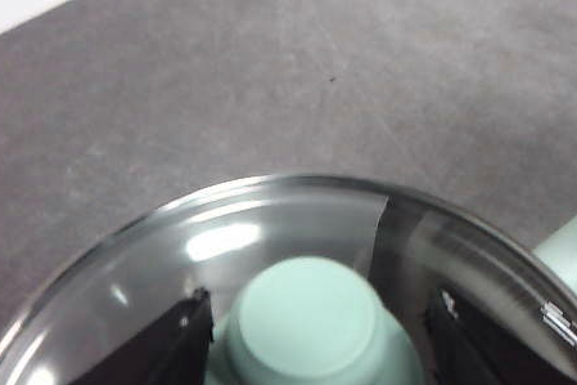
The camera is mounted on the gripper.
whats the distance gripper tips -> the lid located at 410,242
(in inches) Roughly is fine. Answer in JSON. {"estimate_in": 3}
